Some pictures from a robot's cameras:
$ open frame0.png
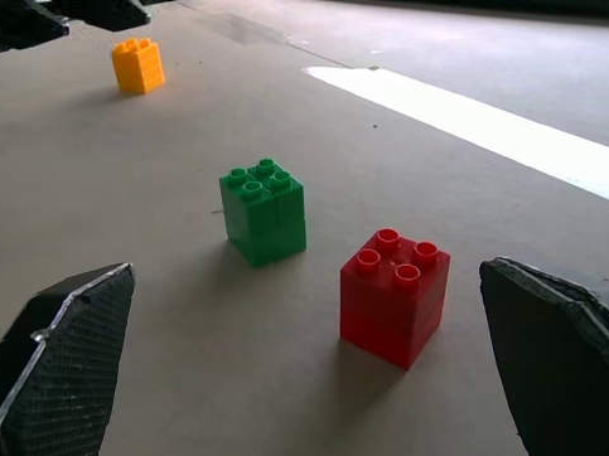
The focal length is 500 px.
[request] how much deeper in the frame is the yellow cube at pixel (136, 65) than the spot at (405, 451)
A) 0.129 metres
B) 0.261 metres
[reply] B
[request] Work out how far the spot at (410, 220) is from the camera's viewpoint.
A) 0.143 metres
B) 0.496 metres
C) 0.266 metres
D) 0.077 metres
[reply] C
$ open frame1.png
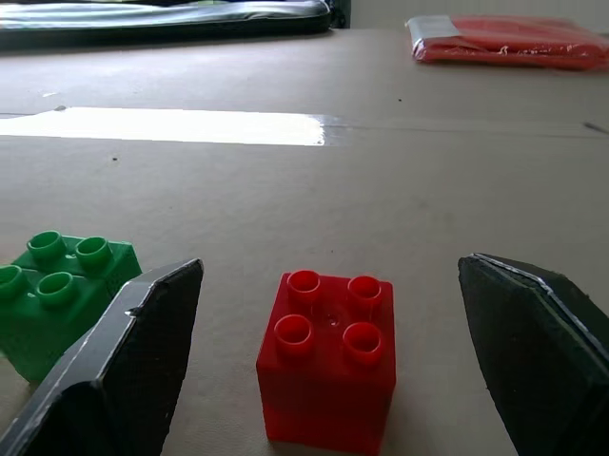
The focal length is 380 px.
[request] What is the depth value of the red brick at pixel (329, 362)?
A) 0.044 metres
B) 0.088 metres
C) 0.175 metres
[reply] B
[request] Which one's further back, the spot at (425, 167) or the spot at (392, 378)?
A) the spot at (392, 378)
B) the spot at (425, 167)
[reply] B
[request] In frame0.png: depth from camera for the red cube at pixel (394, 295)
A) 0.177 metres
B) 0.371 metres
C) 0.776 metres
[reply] A
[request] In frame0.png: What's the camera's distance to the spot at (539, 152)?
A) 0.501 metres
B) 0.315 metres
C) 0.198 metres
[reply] B
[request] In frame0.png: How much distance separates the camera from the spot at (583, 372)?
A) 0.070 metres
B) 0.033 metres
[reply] A
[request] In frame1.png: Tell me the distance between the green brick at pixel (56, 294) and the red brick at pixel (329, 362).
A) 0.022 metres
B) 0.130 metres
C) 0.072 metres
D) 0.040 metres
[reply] C
